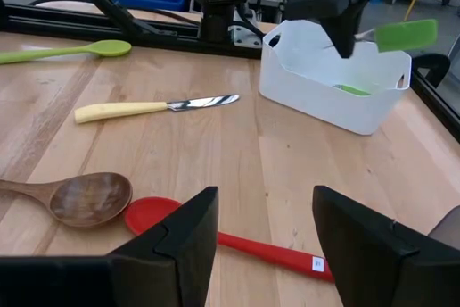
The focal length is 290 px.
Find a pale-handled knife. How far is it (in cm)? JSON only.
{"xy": [151, 109], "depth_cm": 37.0}
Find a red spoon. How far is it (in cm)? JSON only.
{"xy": [262, 250], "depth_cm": 24.5}
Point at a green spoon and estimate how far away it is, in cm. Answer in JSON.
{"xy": [53, 51], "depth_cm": 42.7}
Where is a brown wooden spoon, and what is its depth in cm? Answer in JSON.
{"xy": [48, 195], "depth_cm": 25.4}
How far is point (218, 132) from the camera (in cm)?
36.4
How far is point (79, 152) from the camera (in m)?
0.311
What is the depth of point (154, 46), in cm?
49.8
